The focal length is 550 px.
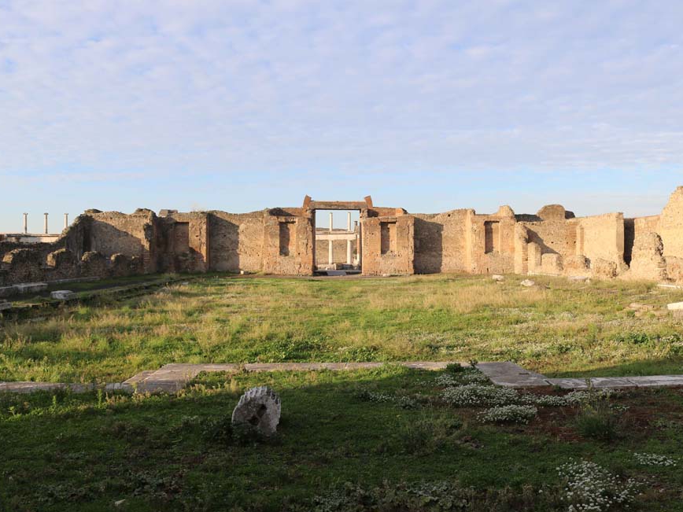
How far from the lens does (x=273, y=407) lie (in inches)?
210

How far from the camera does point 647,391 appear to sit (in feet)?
21.9

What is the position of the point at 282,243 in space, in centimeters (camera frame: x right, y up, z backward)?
(-352, 74, -3249)

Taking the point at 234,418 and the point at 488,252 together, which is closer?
the point at 234,418

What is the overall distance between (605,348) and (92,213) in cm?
2979

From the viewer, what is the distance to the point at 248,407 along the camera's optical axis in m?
5.27

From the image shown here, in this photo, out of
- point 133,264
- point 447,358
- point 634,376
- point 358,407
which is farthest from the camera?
point 133,264

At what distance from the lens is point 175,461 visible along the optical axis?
4747 mm

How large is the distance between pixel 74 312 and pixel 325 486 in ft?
40.6

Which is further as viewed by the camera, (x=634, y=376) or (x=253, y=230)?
(x=253, y=230)

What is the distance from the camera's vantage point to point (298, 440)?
206 inches

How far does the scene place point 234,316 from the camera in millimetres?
13976

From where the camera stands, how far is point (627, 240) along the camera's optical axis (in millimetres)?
26943

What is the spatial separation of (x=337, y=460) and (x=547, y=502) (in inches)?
68.6

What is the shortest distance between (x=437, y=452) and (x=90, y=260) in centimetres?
2392

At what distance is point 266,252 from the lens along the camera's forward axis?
32.0 m

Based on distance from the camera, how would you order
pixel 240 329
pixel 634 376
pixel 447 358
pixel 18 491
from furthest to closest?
pixel 240 329
pixel 447 358
pixel 634 376
pixel 18 491

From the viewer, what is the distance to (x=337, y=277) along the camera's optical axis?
30410 millimetres

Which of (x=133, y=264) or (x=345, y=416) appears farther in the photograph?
(x=133, y=264)

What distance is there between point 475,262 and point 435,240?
2.86m

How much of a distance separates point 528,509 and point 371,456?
57.7 inches

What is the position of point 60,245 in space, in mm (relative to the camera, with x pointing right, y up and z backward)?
(-13682, 496, -26819)

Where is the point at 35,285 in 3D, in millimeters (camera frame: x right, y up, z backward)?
(-10814, -1058, -19409)
